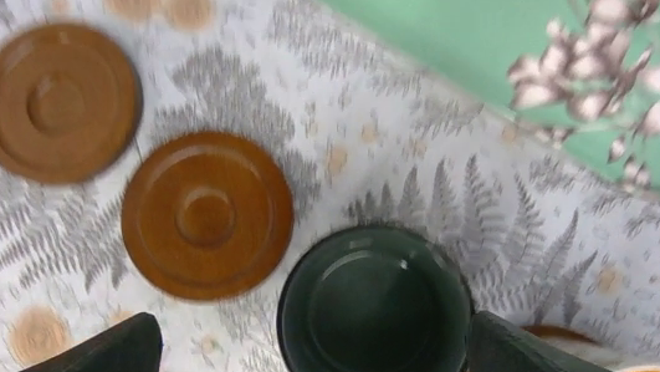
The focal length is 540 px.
need width of the round brown wooden coaster at x=206, y=210
Measure in cm. Round it.
=> Approximately 11 cm
What's the depth to the green floral tray (cm)? Round it.
=> Approximately 33 cm
